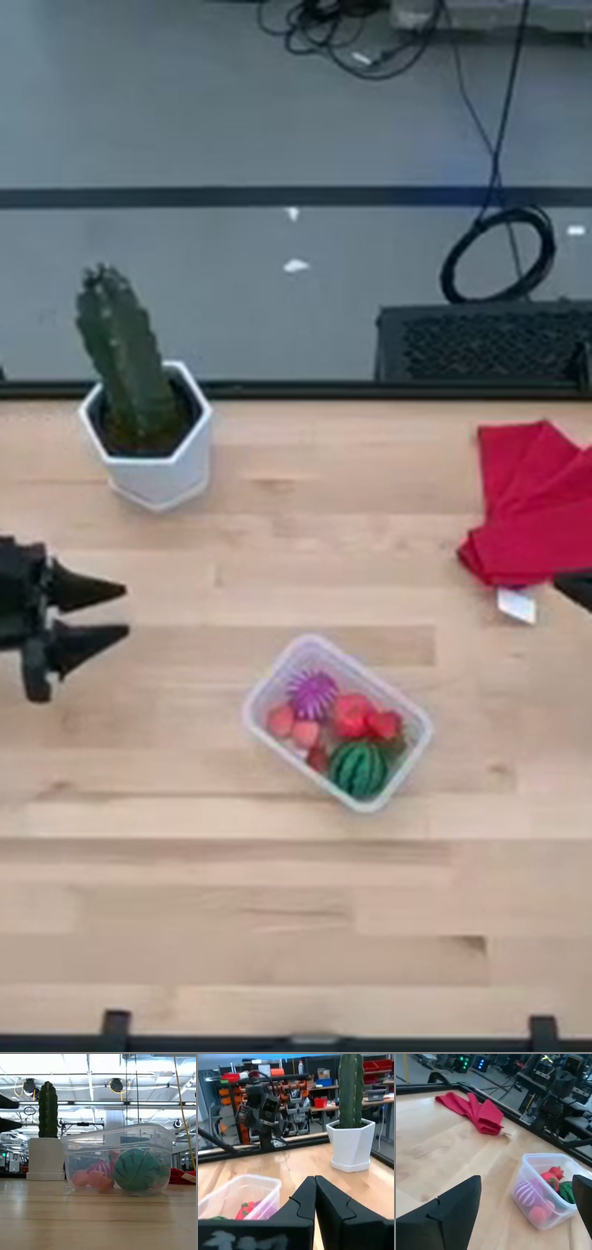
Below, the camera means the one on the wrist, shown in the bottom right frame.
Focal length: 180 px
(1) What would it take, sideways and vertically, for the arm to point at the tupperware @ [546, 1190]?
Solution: To face the tupperware @ [546, 1190] head-on, the hand should translate 4.2 centimetres to the right and 9.1 centimetres down.
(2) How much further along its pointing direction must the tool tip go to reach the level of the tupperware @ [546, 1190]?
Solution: The fingertips would draw level with the tupperware @ [546, 1190] after a forward move of 13.7 centimetres.
